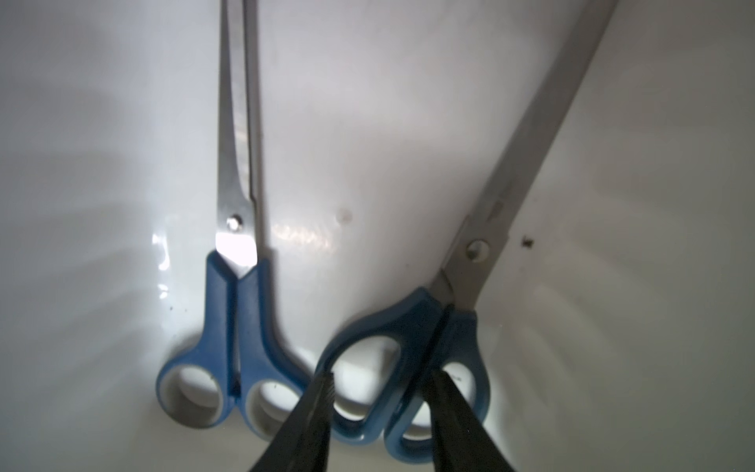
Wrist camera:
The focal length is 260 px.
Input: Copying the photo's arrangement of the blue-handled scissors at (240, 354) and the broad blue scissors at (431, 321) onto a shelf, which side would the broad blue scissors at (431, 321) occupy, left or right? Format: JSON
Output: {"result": "right"}
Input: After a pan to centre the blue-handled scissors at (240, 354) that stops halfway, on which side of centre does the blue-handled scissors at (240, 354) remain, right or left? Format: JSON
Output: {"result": "left"}
